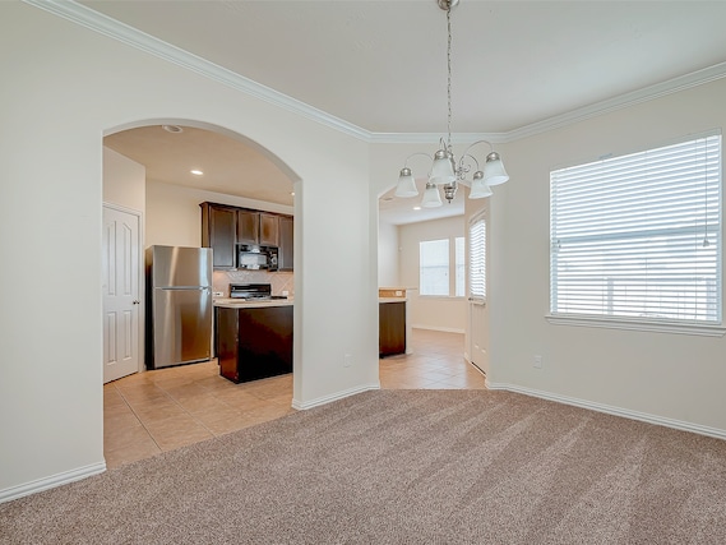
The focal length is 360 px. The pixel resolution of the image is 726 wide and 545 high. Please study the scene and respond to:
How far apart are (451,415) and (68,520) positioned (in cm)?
259

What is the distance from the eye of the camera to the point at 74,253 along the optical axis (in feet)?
7.08

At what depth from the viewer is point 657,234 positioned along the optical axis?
297 centimetres

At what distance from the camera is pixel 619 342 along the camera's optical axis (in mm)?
3156

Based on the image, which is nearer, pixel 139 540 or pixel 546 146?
pixel 139 540

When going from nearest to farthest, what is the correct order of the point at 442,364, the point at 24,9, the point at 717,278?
the point at 24,9
the point at 717,278
the point at 442,364

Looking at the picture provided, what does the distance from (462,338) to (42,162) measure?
22.6ft

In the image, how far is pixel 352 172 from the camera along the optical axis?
3.79 metres

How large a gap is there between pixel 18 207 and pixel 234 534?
204 centimetres

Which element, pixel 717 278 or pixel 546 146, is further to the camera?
pixel 546 146

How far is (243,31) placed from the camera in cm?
232

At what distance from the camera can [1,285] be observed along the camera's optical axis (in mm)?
1935

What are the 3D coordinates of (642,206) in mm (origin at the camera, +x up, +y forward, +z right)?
(565, 3052, 2382)

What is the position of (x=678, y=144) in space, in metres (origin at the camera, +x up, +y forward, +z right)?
(1.02, 2.87, 2.53)

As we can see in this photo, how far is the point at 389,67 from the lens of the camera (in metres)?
2.69

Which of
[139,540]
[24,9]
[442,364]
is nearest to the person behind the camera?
[139,540]

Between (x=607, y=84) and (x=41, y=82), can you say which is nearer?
(x=41, y=82)

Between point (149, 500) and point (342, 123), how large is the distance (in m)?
3.34

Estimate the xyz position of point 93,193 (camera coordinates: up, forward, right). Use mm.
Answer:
(485, 2229, -1649)

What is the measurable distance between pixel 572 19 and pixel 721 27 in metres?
0.98

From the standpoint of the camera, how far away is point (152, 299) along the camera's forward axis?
4926 mm

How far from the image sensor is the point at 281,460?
2369mm

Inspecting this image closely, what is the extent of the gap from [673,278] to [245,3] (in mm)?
3666
